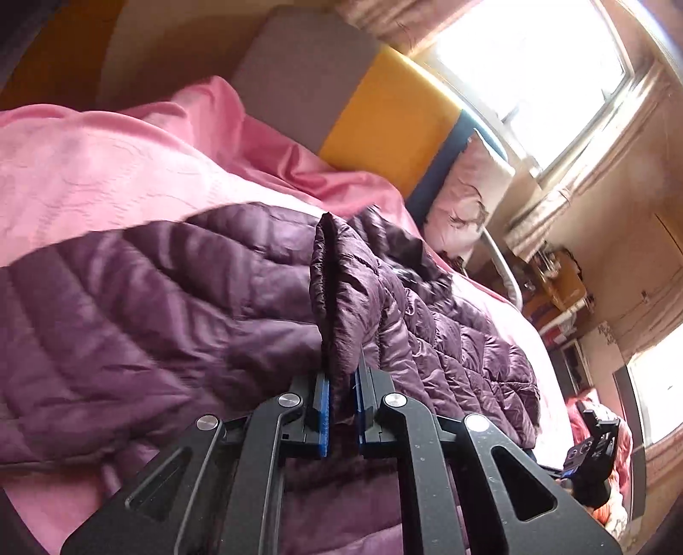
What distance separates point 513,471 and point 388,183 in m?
0.861

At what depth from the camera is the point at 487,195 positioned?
0.848 m

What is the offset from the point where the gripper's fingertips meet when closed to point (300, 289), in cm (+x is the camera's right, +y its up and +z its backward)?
(-2.9, 3.4, -5.9)

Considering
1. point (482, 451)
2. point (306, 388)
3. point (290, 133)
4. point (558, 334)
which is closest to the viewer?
point (482, 451)

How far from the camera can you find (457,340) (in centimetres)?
26.0

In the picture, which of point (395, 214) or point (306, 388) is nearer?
point (306, 388)

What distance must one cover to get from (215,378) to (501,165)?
1087mm

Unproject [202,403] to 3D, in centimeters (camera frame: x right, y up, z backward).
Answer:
(-7.3, -6.0, -11.7)

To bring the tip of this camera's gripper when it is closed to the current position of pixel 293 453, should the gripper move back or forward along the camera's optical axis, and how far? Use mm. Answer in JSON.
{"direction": "back", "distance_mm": 64}

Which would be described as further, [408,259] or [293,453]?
[408,259]

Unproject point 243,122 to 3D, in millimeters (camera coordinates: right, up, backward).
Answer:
(-271, 456, -595)

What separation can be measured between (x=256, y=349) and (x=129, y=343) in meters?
0.076

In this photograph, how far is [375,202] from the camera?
2.495ft

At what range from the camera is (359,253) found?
0.142 metres

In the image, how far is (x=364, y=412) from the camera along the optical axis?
7.9cm

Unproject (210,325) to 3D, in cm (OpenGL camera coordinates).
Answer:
(-7.7, -2.2, -14.3)

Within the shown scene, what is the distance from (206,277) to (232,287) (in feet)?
0.062

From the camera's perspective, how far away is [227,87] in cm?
48.3

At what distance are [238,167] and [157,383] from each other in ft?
2.144

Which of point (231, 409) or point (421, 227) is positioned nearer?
point (231, 409)

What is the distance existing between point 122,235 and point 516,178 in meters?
1.702

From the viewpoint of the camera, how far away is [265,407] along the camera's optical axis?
2.94 inches

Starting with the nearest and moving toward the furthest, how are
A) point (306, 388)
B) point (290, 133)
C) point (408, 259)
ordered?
point (306, 388), point (408, 259), point (290, 133)

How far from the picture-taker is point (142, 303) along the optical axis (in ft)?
0.410

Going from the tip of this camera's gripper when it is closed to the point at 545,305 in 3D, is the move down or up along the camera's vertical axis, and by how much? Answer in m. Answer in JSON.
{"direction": "down", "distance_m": 0.093}

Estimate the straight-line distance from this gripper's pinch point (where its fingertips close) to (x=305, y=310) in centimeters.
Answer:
6.2

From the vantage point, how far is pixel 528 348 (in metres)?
0.495
